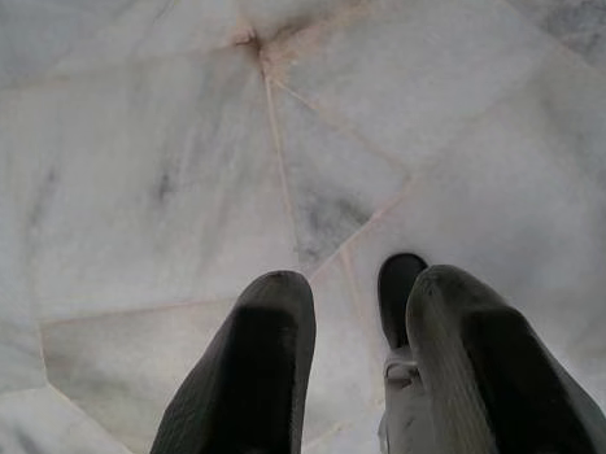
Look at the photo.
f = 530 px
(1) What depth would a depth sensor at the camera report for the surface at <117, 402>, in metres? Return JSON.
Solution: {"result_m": 0.726}
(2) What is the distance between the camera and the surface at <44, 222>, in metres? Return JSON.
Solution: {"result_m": 0.741}
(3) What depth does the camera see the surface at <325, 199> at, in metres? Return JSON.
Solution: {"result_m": 0.676}
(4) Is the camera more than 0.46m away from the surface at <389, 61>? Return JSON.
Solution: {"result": true}
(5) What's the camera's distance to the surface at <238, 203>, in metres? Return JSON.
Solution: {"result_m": 0.695}
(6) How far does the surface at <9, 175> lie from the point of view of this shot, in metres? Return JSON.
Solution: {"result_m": 0.748}
